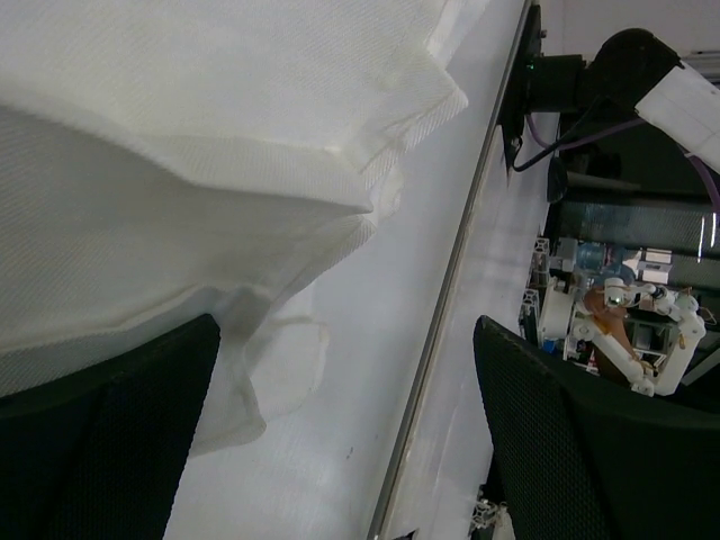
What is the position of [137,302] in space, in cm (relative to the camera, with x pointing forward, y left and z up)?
(11.7, 5.7, -0.8)

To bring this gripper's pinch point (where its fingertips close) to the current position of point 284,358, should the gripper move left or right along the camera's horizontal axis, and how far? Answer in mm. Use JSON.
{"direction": "left", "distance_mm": 24}

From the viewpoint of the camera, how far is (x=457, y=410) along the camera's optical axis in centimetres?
48.5

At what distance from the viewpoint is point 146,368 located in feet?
0.334

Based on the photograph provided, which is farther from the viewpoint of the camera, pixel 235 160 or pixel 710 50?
pixel 710 50

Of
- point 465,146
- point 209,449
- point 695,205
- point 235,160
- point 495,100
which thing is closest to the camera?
point 235,160

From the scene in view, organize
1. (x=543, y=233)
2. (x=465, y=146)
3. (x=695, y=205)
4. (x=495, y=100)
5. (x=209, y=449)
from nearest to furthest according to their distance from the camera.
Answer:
1. (x=209, y=449)
2. (x=465, y=146)
3. (x=495, y=100)
4. (x=543, y=233)
5. (x=695, y=205)

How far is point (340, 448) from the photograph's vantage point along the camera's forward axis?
0.258m

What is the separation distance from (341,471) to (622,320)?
0.946 m

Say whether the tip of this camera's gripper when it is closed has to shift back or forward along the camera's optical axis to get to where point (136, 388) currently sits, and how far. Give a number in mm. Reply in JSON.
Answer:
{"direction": "back", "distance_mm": 53}

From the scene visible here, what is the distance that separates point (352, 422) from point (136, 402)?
188 millimetres

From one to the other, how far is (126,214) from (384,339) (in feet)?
0.671

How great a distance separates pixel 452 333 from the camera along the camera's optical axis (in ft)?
1.370

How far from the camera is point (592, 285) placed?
99.4 centimetres

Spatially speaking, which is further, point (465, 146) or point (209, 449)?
point (465, 146)

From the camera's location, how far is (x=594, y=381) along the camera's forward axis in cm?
9.0

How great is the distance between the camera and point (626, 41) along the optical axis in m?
0.434

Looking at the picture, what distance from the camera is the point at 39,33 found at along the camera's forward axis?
0.089 metres

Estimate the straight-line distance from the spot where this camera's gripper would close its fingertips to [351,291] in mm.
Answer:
90

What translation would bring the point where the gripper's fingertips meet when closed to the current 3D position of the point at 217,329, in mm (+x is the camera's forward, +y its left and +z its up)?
(1, 41, -3)

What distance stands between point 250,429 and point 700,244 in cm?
309.9

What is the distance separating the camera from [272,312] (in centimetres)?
16.9

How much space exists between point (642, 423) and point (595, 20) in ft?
2.878

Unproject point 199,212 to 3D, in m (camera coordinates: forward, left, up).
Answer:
(0.124, 0.044, 0.016)

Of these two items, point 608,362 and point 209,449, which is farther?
point 608,362

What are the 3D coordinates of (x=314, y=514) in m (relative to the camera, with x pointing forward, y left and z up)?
(0.243, 0.023, -0.134)

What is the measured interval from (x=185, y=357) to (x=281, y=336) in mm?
63
